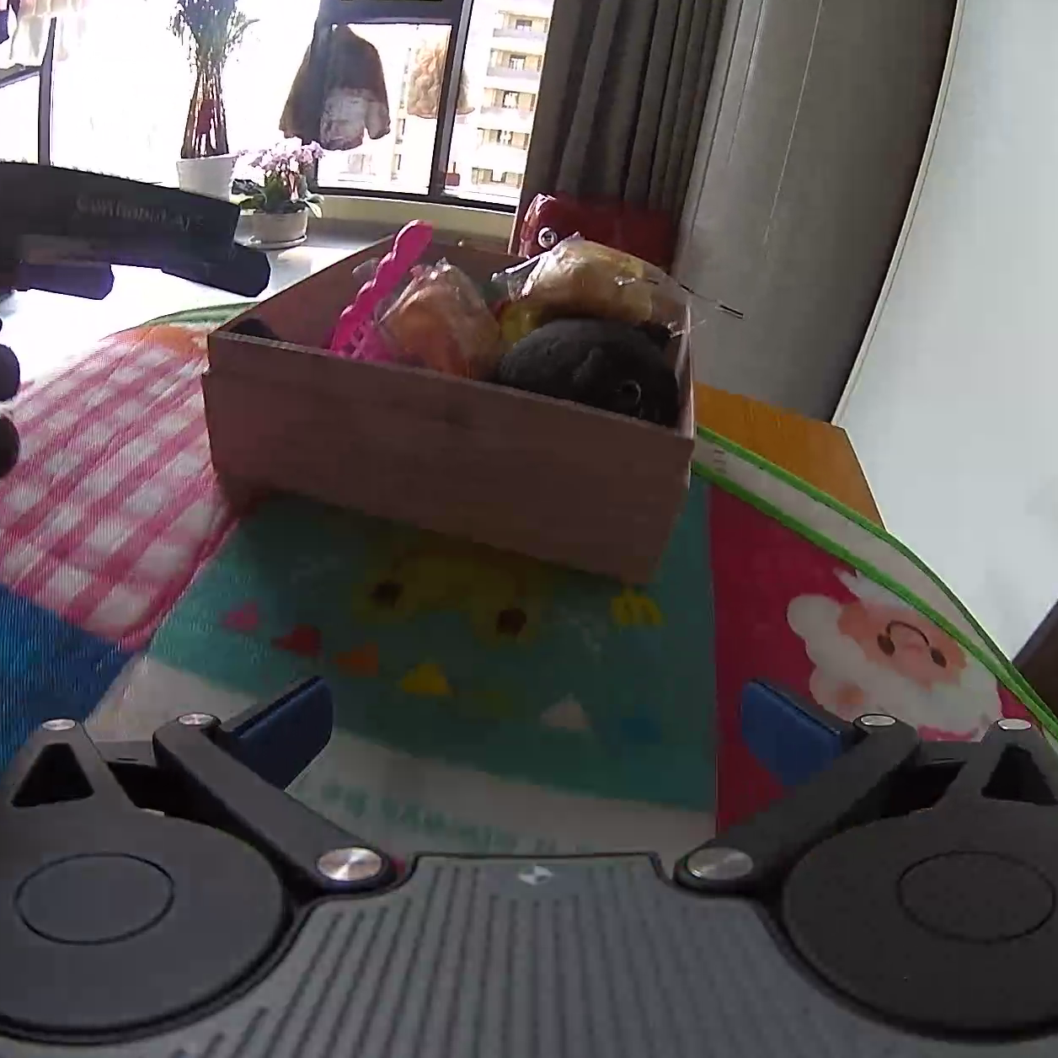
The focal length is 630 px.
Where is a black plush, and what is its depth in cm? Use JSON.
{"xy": [603, 364], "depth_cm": 26.6}
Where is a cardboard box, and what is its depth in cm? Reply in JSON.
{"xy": [561, 482], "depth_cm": 23.5}
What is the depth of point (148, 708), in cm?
16.9
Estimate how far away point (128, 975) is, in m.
0.03
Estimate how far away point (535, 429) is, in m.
0.22
